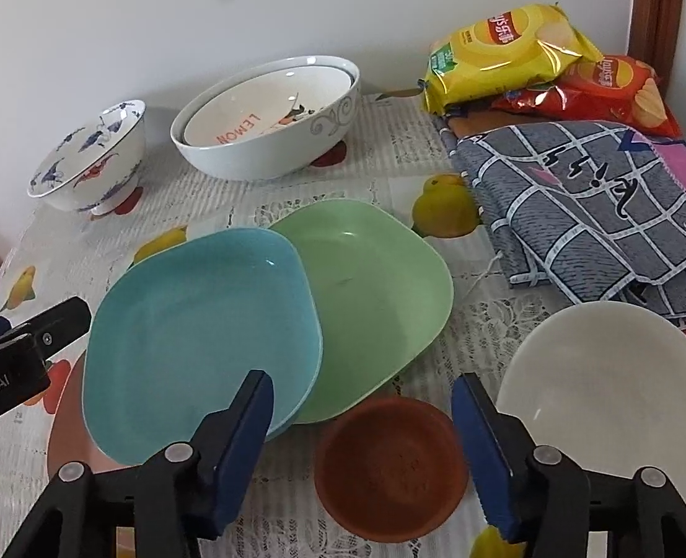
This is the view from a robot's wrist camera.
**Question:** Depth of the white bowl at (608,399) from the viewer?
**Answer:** 6.3 in.

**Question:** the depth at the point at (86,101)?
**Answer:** 16.1 in.

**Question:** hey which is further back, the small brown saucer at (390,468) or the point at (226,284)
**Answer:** The point at (226,284).

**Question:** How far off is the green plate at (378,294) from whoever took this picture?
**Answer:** 9.9 in.

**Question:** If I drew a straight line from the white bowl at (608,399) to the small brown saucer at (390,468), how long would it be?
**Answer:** 4.8 in.

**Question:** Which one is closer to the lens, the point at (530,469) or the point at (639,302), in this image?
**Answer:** The point at (530,469).

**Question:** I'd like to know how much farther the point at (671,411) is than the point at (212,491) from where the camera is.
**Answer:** 2.6 in.

